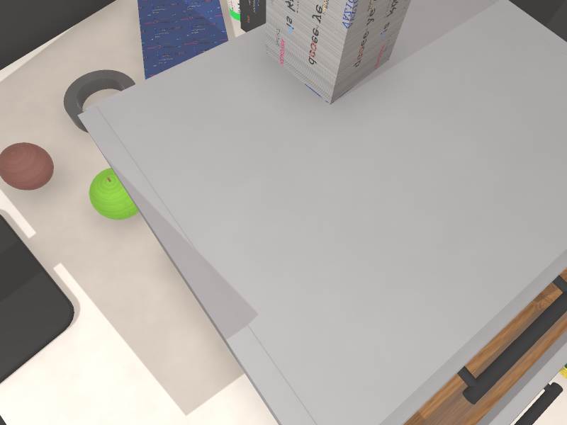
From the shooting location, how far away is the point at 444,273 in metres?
0.252

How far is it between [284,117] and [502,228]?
0.566 ft

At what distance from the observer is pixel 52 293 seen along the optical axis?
504 millimetres

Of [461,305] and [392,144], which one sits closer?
[461,305]

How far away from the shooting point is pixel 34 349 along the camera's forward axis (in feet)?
1.557

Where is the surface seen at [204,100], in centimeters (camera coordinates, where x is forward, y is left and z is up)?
(30.3, 6.0, 8.6)

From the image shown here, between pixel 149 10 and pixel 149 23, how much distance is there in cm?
3.4

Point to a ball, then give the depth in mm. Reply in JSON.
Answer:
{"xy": [25, 166], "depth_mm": 527}

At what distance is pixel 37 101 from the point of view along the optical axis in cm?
64.6

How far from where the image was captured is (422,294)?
0.245m

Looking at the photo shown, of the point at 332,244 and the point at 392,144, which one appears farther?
the point at 392,144

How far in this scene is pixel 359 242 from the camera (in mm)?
258

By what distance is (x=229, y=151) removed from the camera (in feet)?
0.930

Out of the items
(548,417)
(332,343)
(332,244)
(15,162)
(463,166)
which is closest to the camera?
(332,343)

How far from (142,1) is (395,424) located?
798 mm

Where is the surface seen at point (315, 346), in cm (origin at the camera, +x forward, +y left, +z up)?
(22.9, -1.9, -7.7)

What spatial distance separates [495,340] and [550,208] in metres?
0.288

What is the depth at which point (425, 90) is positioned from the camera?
318mm
